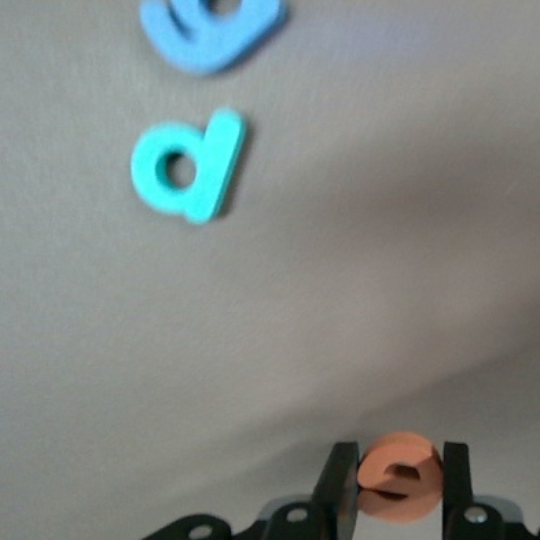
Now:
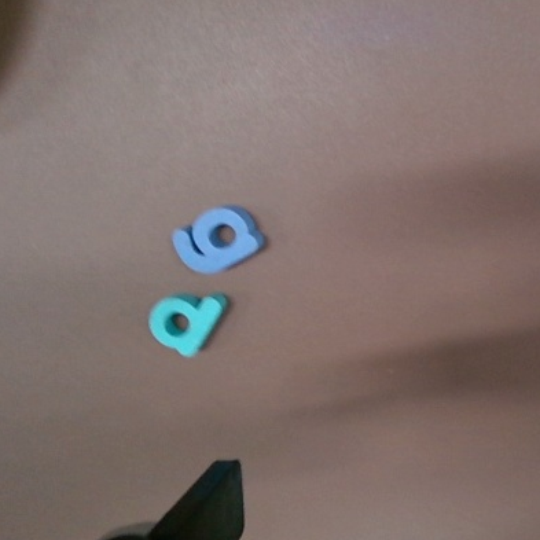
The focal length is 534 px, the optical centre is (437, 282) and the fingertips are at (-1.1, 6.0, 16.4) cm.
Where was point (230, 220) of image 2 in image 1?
out of view
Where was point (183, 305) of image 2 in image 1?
[180, 137]
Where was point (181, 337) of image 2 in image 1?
[187, 194]
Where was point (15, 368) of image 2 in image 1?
out of view
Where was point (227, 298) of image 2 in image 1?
[245, 119]
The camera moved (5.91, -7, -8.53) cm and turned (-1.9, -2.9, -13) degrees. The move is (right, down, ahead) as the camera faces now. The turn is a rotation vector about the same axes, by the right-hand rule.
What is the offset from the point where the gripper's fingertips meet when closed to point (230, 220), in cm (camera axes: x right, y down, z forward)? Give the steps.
In image 1: out of view, so can't triangulate
Depth ≈ 22.0 cm
Right of the camera = (x - centre x) * depth / focal length = (230 - 437) * 22.0 / 534 = -8.5 cm
Down from the camera = (y - centre y) * depth / focal length = (220 - 282) * 22.0 / 534 = -2.6 cm
Offset = (right, down, depth) - fingertips = (-8.5, -2.6, 22.0) - (-1.1, 6.0, 16.4) = (-7.4, -8.6, 5.6) cm
Would closing now pinch that exact spot? no
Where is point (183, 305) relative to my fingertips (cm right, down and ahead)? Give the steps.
In image 1: (180, 137)
Lens distortion: small
With the camera's turn undone = (180, 137) rotated by (1.9, 2.9, 13) degrees = (250, 70)
Shift in y = 70 - 305 = -235 px
Pixels from centre = 70 - 282 = -212 px
Depth = (focal length * move down - pixels from centre * move ahead) / shift = (534 * (-7) - (-212) * (-8.53)) / (-235) = (-3738 - 1808.36) / (-235) = -5546.36 / (-235) = 23.6 cm
Right of the camera = (x - centre x) * depth / focal length = (183 - 437) * 23.6 / 534 = -11.2 cm
Down from the camera = (y - centre y) * depth / focal length = (305 - 282) * 23.6 / 534 = 1.0 cm
Offset = (right, down, depth) - fingertips = (-11.2, 1.0, 23.6) - (-1.1, 6.0, 16.4) = (-10.1, -5.0, 7.2) cm
Would closing now pinch that exact spot? no
